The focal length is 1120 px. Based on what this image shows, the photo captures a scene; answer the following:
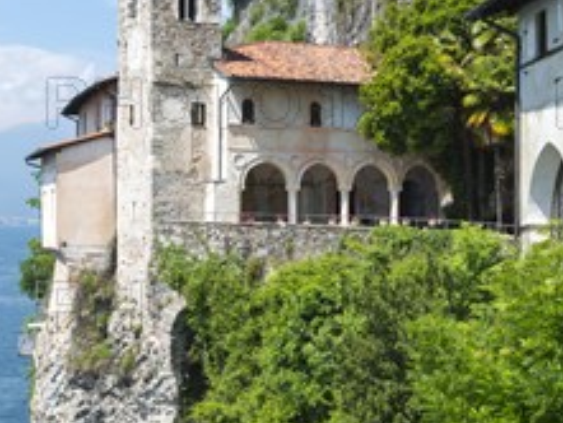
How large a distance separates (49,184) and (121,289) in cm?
735

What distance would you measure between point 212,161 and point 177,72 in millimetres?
3472

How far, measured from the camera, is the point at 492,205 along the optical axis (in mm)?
43105

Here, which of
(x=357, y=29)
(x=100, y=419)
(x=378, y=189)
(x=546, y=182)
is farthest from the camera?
(x=357, y=29)

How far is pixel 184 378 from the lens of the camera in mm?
36658

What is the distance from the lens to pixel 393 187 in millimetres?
44721

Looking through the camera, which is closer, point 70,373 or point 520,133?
point 520,133

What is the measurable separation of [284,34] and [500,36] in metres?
40.6

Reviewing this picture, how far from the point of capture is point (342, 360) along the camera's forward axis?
27532 mm

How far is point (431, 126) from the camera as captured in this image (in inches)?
1618

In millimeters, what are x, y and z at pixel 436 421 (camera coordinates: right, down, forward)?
(2450, 3306, 17689)

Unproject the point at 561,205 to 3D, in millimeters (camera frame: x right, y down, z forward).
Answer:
(7824, -184, 31088)

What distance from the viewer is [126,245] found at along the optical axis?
4114 cm

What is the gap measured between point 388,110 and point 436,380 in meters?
24.6

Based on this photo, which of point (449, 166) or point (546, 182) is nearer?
point (546, 182)

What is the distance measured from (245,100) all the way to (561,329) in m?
28.6

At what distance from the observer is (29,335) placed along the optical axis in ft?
187

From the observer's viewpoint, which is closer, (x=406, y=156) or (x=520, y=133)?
(x=520, y=133)

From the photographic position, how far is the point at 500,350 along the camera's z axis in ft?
48.5

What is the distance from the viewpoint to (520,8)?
31239 mm

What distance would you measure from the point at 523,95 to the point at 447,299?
8.95 meters

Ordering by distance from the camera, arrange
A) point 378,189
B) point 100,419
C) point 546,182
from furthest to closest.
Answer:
point 378,189 → point 100,419 → point 546,182

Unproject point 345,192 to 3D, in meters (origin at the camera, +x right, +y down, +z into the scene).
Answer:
(2.53, -0.77, 44.22)
